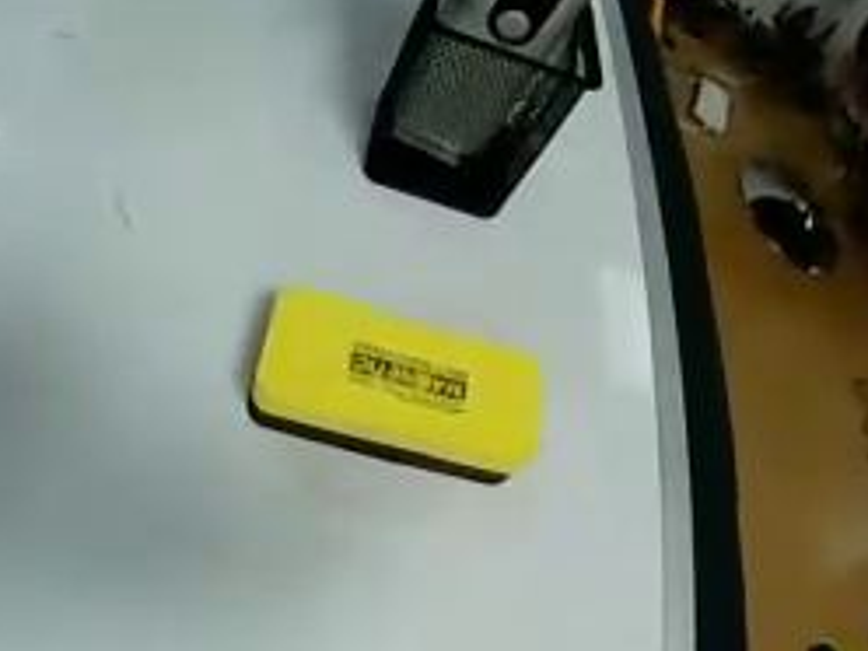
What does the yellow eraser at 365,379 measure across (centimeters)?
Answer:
About 5.5 cm, judging by the image.
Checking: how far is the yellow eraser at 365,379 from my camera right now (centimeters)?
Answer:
Roughly 26.8 cm from the viewpoint.
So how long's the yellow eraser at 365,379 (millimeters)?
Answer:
It's 107 mm long.
